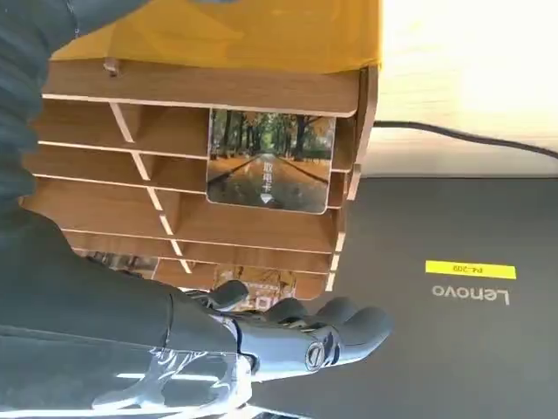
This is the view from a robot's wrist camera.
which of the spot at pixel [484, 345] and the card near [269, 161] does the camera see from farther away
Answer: The spot at pixel [484, 345].
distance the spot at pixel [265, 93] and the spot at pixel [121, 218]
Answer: 0.142 m.
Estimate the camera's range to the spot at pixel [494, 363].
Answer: 0.269 m.
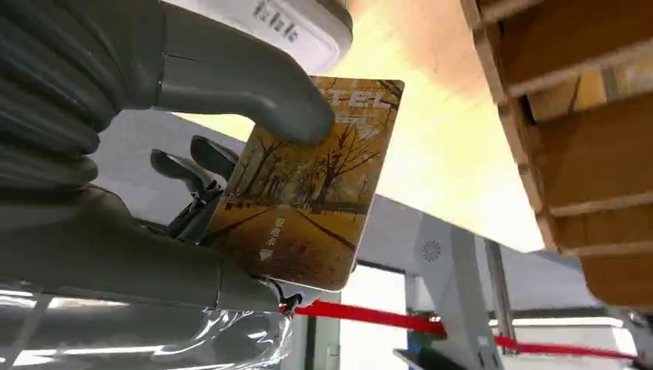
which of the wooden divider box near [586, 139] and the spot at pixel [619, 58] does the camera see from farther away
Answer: The wooden divider box near [586, 139].
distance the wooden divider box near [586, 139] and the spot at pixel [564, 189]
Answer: 0.023 m.
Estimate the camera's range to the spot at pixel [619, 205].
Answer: 0.111 m.
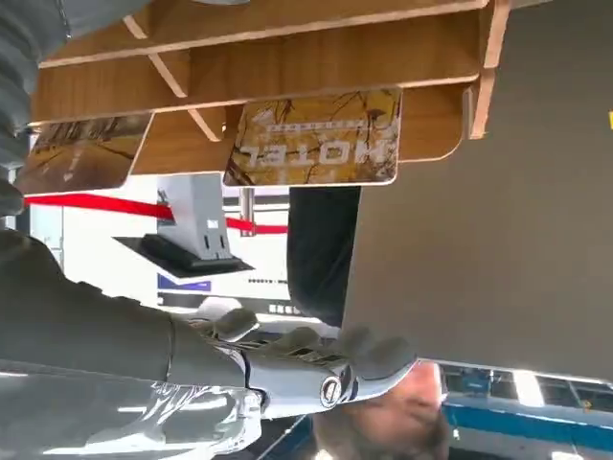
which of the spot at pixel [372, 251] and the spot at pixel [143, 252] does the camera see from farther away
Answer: The spot at pixel [143, 252].
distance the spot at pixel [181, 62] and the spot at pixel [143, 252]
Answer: 1.294 m.
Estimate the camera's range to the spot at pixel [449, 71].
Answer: 0.113 m.
